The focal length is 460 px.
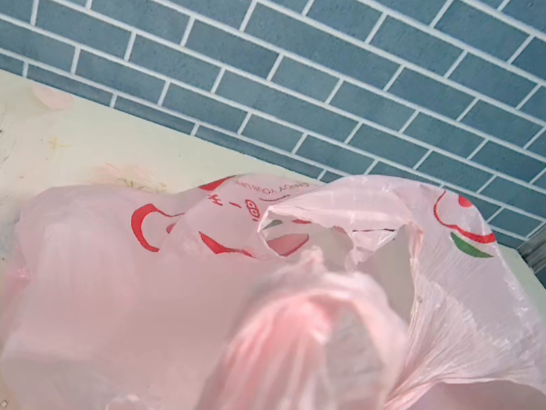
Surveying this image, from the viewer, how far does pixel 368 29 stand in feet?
2.23

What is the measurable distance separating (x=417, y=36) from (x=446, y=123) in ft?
0.51

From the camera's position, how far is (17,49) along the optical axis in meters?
0.56

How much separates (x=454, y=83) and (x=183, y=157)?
1.333ft

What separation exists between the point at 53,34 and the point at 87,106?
0.10 metres

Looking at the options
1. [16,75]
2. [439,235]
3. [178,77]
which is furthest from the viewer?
[178,77]

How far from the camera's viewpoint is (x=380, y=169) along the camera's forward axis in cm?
83.5

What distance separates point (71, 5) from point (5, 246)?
1.104ft

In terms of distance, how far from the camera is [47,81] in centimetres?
59.2

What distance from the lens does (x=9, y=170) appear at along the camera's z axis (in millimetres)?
419

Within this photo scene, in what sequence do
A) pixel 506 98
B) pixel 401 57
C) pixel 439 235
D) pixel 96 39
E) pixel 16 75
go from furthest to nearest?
pixel 506 98, pixel 401 57, pixel 96 39, pixel 16 75, pixel 439 235

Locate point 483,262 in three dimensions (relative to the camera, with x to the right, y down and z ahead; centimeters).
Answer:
(11.4, 3.4, 30.8)

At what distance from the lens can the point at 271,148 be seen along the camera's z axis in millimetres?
755

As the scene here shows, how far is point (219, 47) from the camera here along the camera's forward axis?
63.8 centimetres

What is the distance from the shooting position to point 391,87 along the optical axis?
74.1 cm

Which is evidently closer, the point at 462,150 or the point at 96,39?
the point at 96,39

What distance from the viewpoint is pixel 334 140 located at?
77.5cm

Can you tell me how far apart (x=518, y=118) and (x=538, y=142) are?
0.07 metres

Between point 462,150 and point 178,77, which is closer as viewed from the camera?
point 178,77

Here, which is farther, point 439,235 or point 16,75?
point 16,75

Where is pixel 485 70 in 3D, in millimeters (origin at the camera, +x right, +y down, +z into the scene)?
(273, -167, 763)

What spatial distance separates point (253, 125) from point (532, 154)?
1.512 feet

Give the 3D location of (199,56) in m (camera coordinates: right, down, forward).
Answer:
(-0.107, -0.187, 0.637)
